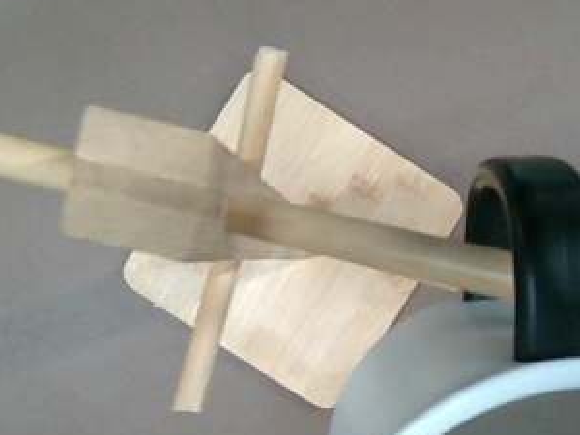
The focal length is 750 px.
Point (190,223) vs point (405,304): is the first one farther from the camera?
no
In this picture, how far from the camera is point (323,66) in meters?
approx. 0.490 metres
Hey, which is nearer the camera, point (497,335) or point (393,285)?
point (497,335)
Point (215,57) is how far from the camera in meters?
approx. 0.498 metres
